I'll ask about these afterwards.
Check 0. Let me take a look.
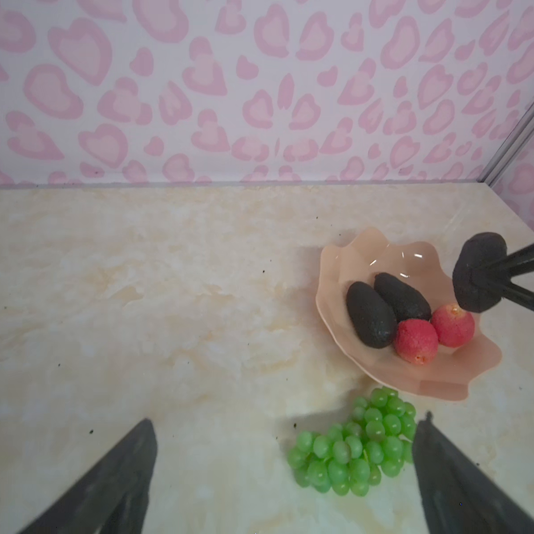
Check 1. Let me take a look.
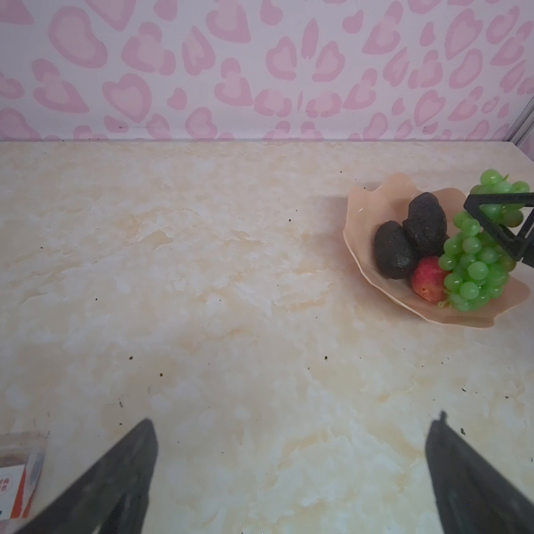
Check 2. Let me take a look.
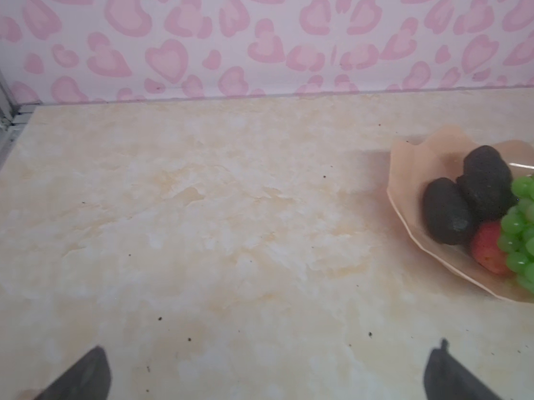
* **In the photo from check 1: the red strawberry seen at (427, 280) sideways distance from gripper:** Right 179 millimetres
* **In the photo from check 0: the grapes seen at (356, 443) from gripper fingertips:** 241 millimetres
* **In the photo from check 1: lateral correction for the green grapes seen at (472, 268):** Right
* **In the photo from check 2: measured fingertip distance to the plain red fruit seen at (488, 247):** 352 millimetres
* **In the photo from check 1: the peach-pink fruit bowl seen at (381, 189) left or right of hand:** Right
